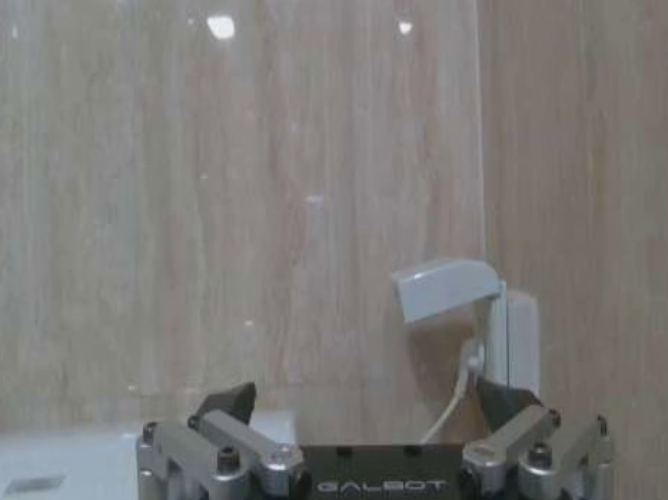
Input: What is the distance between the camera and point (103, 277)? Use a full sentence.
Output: The z-distance from the camera to point (103, 277) is 61.6 cm.
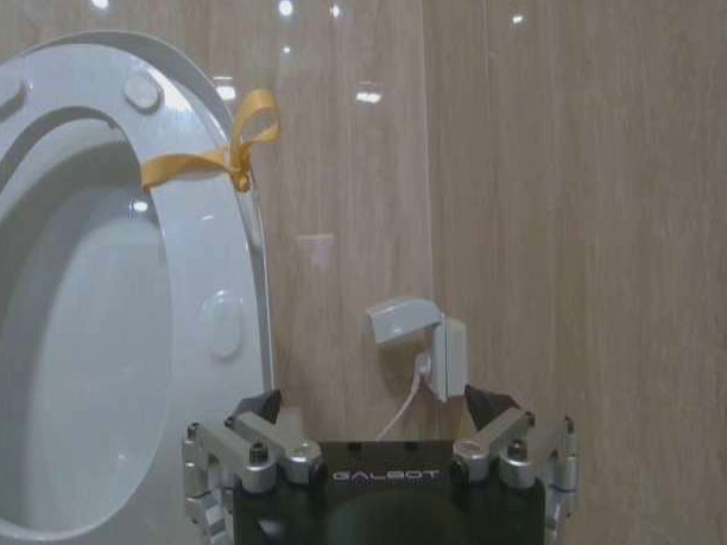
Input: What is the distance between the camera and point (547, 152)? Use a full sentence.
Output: The z-distance from the camera to point (547, 152) is 40.3 cm.
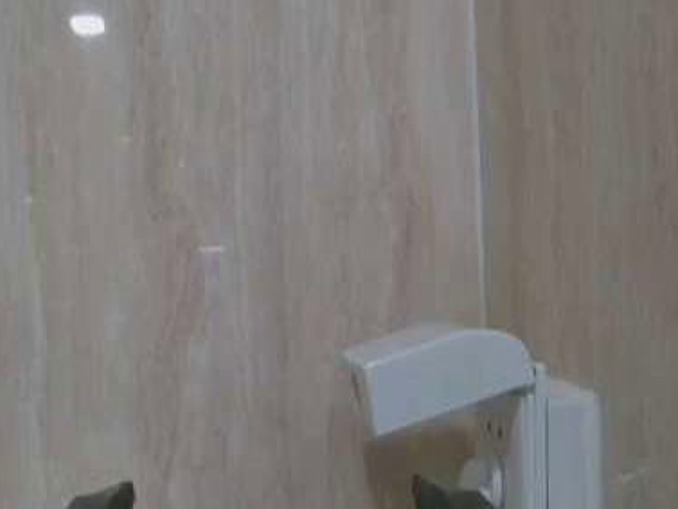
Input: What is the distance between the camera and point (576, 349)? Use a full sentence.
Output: The z-distance from the camera to point (576, 349) is 42.2 cm.
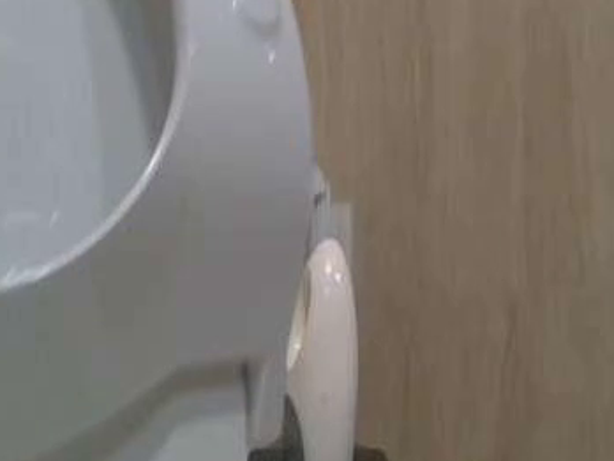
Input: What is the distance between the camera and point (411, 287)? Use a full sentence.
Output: The z-distance from the camera to point (411, 287) is 62.5 cm.
